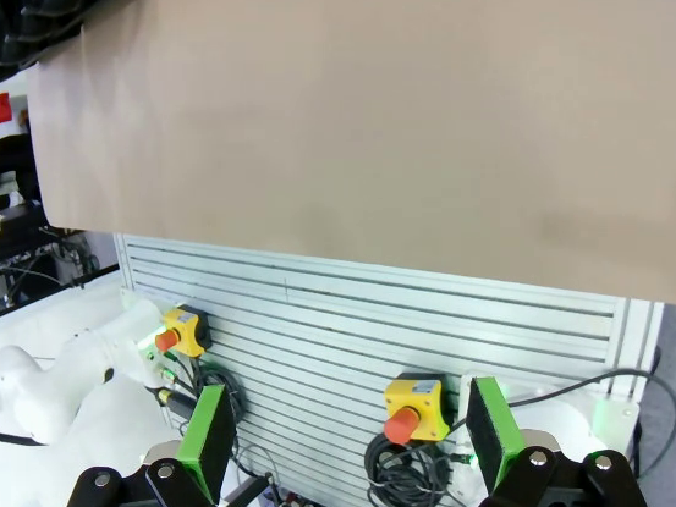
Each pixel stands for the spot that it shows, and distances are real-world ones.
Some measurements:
* **distance between the spot at pixel (110, 25) and the spot at pixel (479, 315):** 26 in
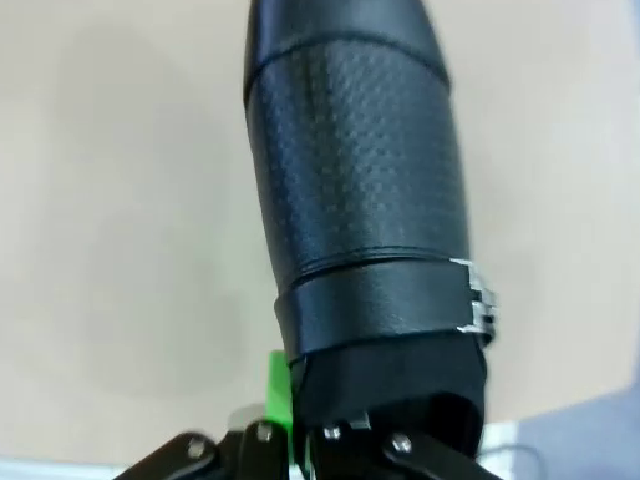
* **distance between the spot at pixel (507, 418) and the spot at pixel (425, 328):** 13 in
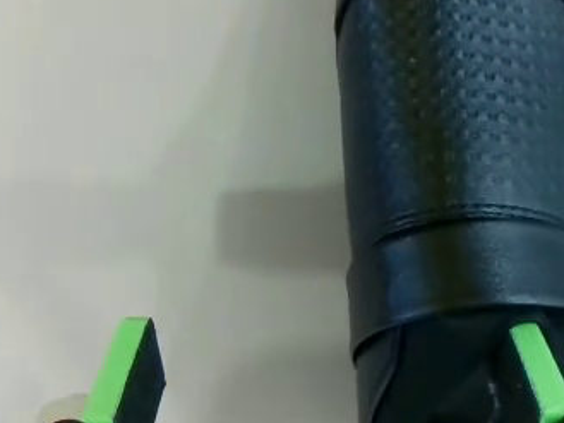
* **distance between the spot at pixel (108, 16) and the spot at pixel (40, 187):** 3 in
